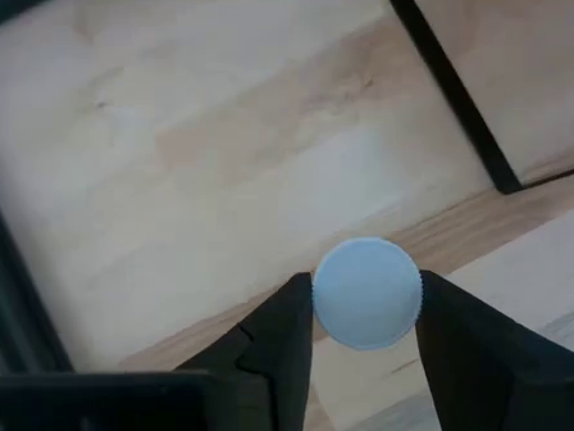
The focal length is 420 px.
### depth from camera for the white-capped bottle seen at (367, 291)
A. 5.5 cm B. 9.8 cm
B

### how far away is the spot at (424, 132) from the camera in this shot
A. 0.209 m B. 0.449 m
A

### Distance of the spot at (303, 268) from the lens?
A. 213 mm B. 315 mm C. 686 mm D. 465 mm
A

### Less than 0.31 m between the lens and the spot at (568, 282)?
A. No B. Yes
B

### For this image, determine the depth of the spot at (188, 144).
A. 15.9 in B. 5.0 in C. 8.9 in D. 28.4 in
C

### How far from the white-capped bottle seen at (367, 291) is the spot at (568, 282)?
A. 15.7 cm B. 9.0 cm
A

